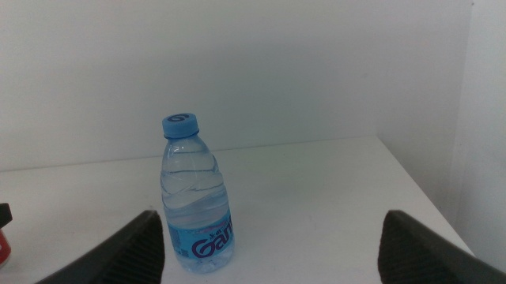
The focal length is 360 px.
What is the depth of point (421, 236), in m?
0.096
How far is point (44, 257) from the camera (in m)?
0.423
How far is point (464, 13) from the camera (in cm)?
56.6
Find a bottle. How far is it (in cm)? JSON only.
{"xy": [194, 190], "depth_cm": 34.2}
